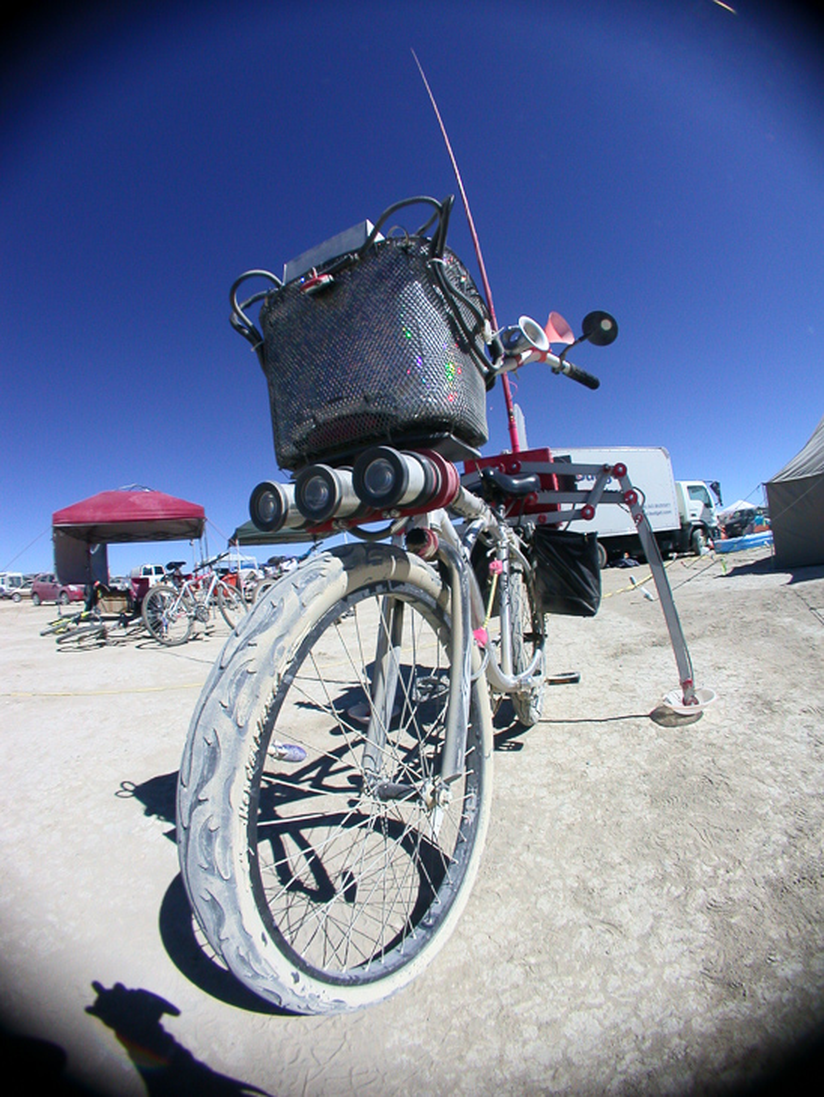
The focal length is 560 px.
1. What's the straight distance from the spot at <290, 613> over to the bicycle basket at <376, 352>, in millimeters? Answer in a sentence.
It's about 417 mm.
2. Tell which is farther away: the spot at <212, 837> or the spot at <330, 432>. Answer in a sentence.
That would be the spot at <330, 432>.
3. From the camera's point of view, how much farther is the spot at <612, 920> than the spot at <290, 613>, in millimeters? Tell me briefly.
Estimated 195 mm.
